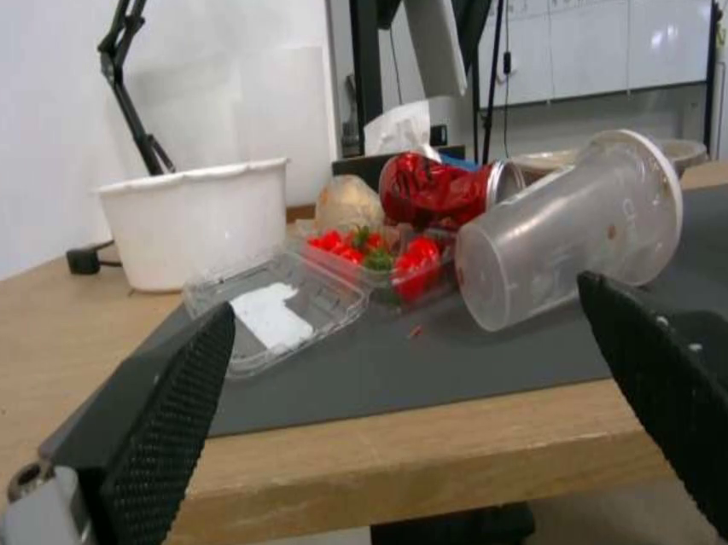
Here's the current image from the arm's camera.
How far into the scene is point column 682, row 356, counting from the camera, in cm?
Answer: about 7.8 cm
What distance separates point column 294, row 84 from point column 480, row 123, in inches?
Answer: about 89.2 in
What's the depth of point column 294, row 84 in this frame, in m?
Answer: about 0.721 m
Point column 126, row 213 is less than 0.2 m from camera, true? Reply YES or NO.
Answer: NO
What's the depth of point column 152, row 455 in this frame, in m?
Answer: about 0.079 m
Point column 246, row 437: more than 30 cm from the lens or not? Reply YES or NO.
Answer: NO
